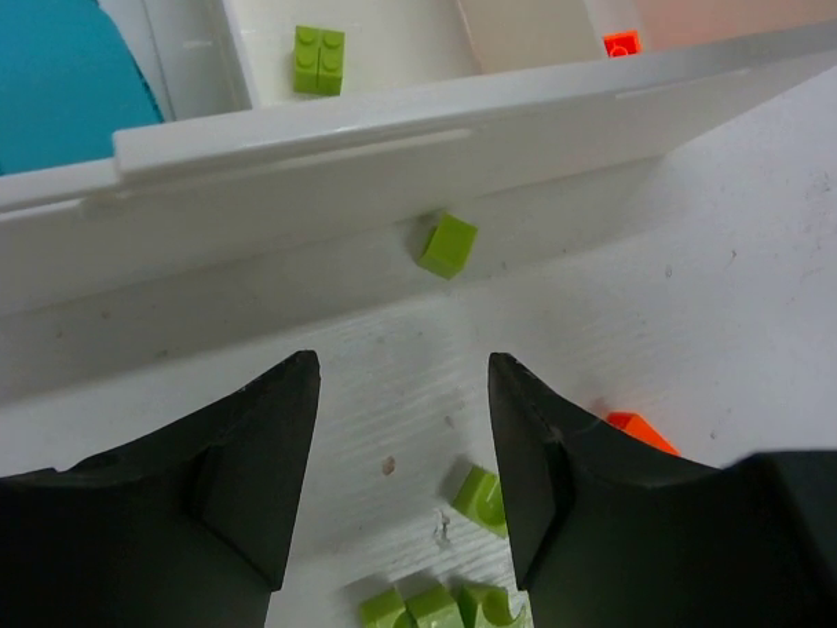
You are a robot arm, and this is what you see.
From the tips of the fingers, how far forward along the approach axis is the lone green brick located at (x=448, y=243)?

43mm

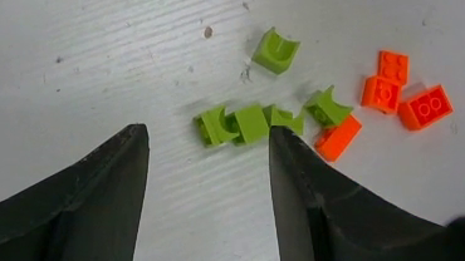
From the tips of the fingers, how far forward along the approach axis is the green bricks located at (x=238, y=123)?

42mm

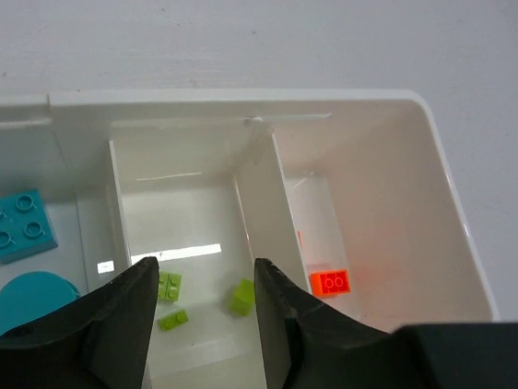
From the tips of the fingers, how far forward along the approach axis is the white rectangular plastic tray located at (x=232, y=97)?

70mm

